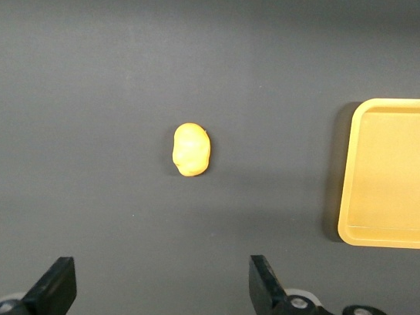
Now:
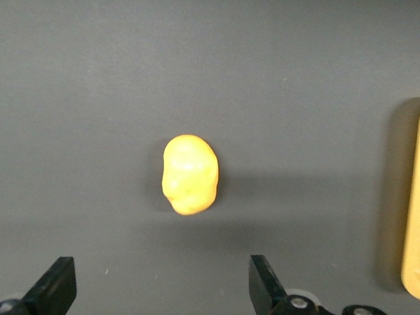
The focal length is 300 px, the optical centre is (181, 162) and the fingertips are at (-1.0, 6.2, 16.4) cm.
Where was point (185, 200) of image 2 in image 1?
[187, 166]
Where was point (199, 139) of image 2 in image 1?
[198, 126]
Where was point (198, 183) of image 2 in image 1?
[196, 155]
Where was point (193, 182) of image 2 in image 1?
[193, 154]
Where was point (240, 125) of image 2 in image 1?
[227, 119]
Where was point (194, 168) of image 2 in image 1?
[194, 145]
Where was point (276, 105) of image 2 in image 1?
[253, 104]
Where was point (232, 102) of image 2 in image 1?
[222, 101]
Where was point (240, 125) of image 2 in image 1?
[228, 118]
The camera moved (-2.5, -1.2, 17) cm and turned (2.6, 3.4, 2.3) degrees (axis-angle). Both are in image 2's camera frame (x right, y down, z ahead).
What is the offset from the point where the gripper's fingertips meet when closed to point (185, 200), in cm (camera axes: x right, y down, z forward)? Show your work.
In image 1: (187, 166)
Lens distortion: small
With the camera's turn undone = (187, 166) rotated by (-2.6, -3.4, -2.3) degrees = (170, 180)
Parallax in y = 180 − 200 = -20 px
Pixels from centre = 180 − 162 = 18 px
Depth = (focal length × move down − pixels from centre × move ahead) ÷ parallax = (300 × (-1.2) − 18 × 17) ÷ (-20) = (-360 − 306) ÷ (-20) = -666 ÷ (-20) = 33.3 cm
Right of the camera = (x − centre x) × depth ÷ focal length = (185 − 181) × 33.3 ÷ 300 = 0.4 cm
Down from the camera = (y − centre y) × depth ÷ focal length = (200 − 162) × 33.3 ÷ 300 = 4.2 cm
From the fingertips = (right, down, depth) − fingertips = (0.4, 4.2, 33.3) − (-1.0, 6.2, 16.4) = (1.4, -2.0, 16.9) cm
Between the fingers? no
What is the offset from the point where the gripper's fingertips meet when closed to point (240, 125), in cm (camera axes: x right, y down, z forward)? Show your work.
In image 1: (227, 119)
Lens distortion: small
With the camera's turn undone = (227, 119) rotated by (-2.6, -3.4, -2.3) degrees = (207, 132)
Parallax in x = 207 − 240 = -33 px
Pixels from centre = 207 − 181 = 26 px
Depth = (focal length × move right − pixels from centre × move ahead) ÷ parallax = (300 × (-2.5) − 26 × 17) ÷ (-33) = (-750 − 442) ÷ (-33) = -1192 ÷ (-33) = 36.1 cm
Right of the camera = (x − centre x) × depth ÷ focal length = (240 − 181) × 36.1 ÷ 300 = 7.1 cm
Down from the camera = (y − centre y) × depth ÷ focal length = (125 − 162) × 36.1 ÷ 300 = -4.5 cm
From the fingertips = (right, down, depth) − fingertips = (7.1, -4.5, 36.1) − (-1.0, 6.2, 16.4) = (8.1, -10.7, 19.7) cm
Between the fingers? no
